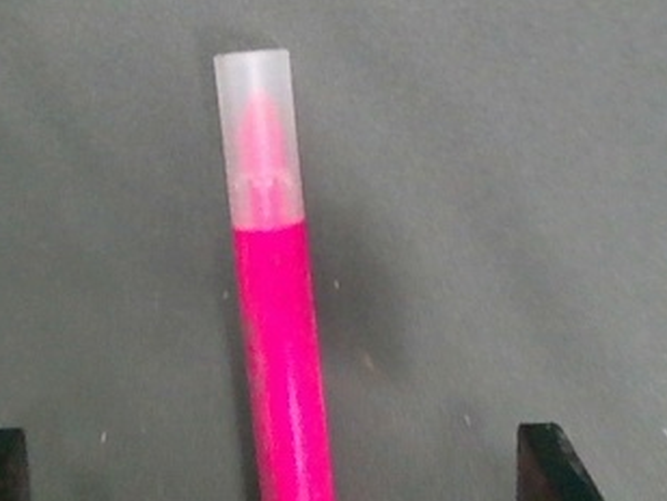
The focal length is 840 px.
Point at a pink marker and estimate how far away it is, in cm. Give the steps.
Pixel: (251, 80)
Opposite edges: (248, 364), (319, 357)
Span in the image = √((319 - 248)² + (364 - 357)²) = 71 px
Real span ≈ 1.5 cm
Depth = focal length · real span / span in the image = 840 · 1.5 / 71 = 17.7 cm
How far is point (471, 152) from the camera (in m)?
0.179
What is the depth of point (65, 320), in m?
0.184
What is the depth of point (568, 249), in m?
0.181
